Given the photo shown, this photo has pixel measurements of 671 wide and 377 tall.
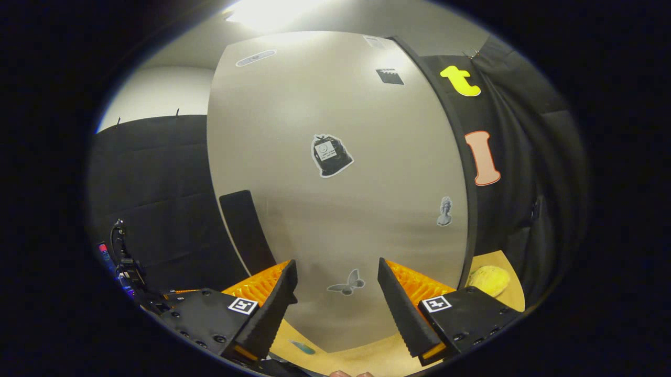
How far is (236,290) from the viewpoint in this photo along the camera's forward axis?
85mm
